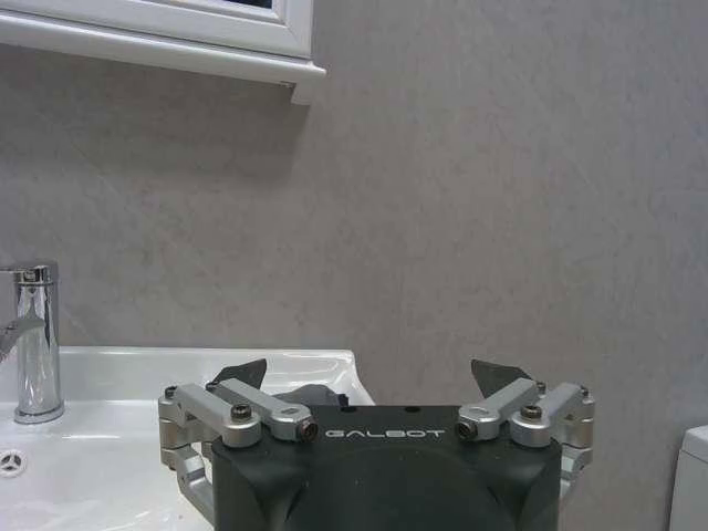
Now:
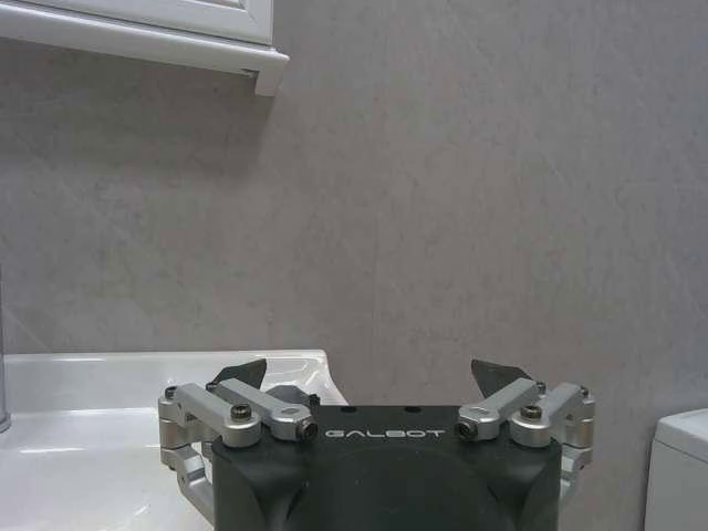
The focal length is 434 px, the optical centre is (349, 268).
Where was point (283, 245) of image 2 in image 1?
[315, 248]
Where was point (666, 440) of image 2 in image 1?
[692, 451]
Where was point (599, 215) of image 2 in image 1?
[629, 223]
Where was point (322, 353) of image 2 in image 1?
[349, 353]
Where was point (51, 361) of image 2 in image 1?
[99, 353]
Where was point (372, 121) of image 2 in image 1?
[403, 129]
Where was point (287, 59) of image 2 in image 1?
[324, 72]
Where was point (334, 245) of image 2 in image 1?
[364, 249]
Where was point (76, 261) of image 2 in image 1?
[123, 261]
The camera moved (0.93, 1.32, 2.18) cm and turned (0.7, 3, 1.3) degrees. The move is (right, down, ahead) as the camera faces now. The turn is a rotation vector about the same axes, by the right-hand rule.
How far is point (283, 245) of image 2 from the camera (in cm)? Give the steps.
Same point in image 1: (315, 248)
Lens distortion: small
With the camera's turn undone = (315, 248) rotated by (-0.7, -3, -1.3) degrees = (292, 254)
Shift in x = 292 - 283 = 9 px, too small to triangulate
Depth by eye ≈ 63.3 cm
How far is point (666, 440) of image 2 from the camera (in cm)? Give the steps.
Same point in image 1: (692, 451)
Lens distortion: small
With the camera's turn undone = (692, 451) rotated by (-0.7, -3, -1.3) degrees = (662, 443)
Shift in x = 662 - 666 = -4 px, too small to triangulate
Depth by eye ≈ 82.7 cm
